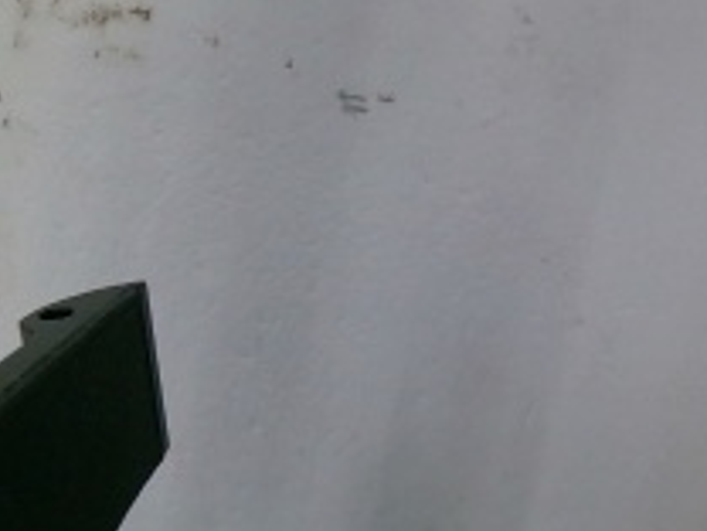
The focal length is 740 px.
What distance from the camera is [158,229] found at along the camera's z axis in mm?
224

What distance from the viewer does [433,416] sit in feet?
0.71

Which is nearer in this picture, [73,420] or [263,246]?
[73,420]

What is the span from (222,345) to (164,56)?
8.5 centimetres

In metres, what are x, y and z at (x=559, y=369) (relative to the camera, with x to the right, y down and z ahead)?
(0.060, 0.030, 0.210)

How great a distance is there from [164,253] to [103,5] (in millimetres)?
73

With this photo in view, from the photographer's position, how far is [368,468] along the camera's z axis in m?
0.22

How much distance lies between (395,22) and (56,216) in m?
0.11

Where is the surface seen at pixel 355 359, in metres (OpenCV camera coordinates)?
(0.001, 0.028, 0.218)

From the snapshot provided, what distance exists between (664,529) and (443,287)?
3.86 inches

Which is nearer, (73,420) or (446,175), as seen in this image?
(73,420)

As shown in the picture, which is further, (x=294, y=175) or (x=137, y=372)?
(x=294, y=175)

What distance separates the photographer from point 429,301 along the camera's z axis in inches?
8.45

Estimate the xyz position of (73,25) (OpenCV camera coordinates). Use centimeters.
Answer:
(-7.9, -6.9, 22.5)

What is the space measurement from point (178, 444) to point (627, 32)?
17.8cm

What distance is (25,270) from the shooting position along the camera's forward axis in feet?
0.75

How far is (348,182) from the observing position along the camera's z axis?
0.711ft

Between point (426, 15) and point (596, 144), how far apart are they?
0.201 feet

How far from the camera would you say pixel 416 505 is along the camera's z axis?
0.22m

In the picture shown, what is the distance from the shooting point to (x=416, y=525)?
21.7 centimetres

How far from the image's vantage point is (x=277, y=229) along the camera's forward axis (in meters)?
0.22
